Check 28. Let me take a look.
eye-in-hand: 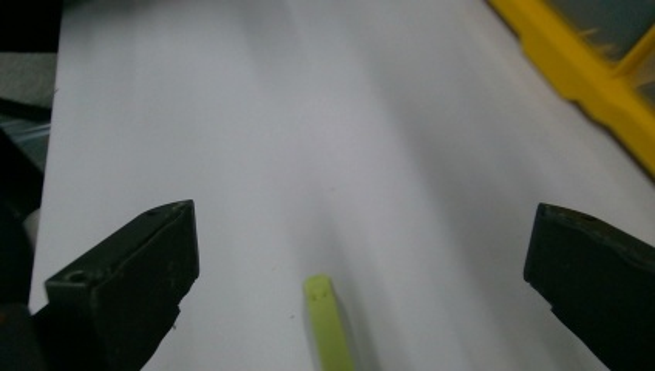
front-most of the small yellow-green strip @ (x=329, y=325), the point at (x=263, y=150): small yellow-green strip @ (x=329, y=325)
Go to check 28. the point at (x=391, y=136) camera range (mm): 212
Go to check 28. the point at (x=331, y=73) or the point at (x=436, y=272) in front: point at (x=436, y=272)
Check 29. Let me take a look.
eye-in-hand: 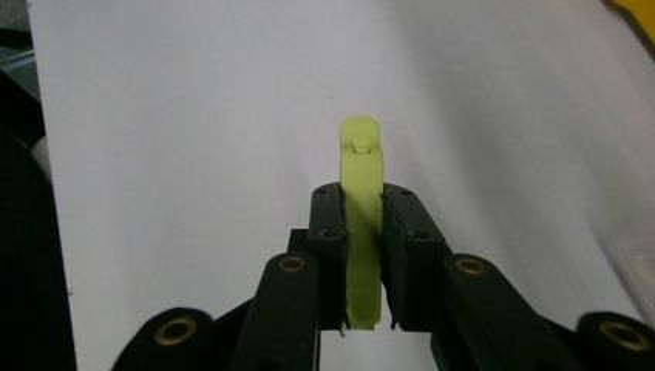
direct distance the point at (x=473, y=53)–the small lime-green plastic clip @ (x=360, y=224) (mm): 151
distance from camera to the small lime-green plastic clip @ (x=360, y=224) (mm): 93
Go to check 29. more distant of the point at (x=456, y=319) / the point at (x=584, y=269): point at (x=584, y=269)
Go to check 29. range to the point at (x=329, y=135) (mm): 187
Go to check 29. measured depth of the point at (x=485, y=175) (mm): 173
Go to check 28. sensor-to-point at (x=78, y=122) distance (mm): 236
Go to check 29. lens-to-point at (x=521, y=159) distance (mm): 173
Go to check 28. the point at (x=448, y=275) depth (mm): 168
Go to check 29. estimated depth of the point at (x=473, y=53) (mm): 191
